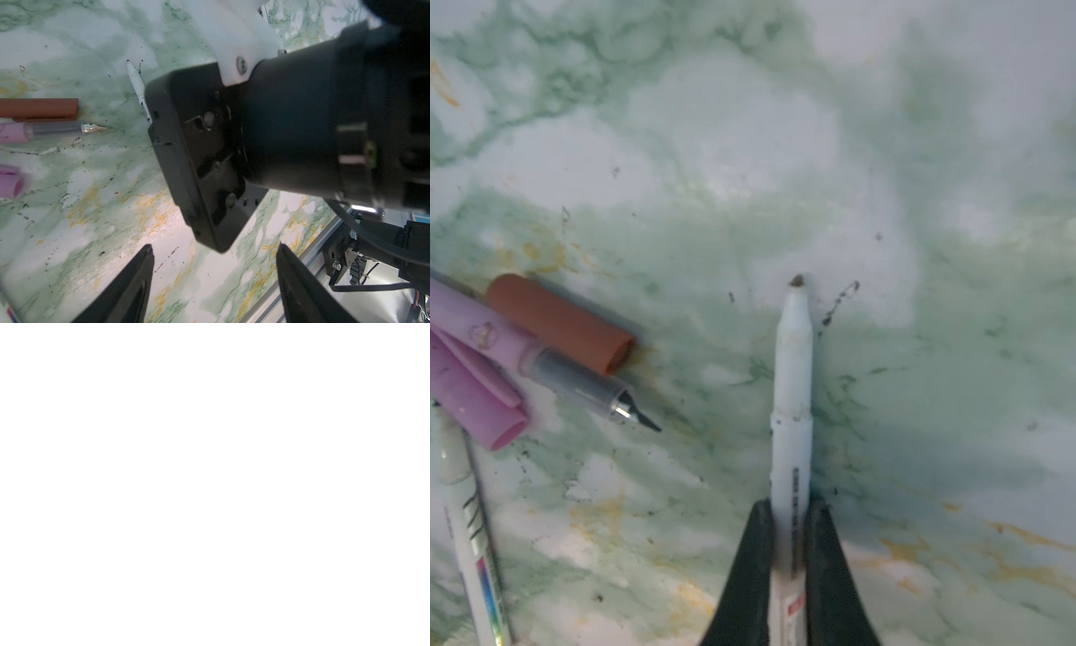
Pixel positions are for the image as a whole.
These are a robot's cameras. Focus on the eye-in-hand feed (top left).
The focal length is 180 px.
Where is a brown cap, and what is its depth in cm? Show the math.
Location: (34, 108)
Opposite edges: (34, 98), (34, 121)
Size in the image = 121 - 98 = 23 px
Actual size: about 1.5 cm
Depth = focal length * actual size / size in the image = 180 * 1.5 / 23 = 11.7 cm
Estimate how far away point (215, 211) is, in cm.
6.6
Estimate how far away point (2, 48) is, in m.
0.12
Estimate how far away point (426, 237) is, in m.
0.26
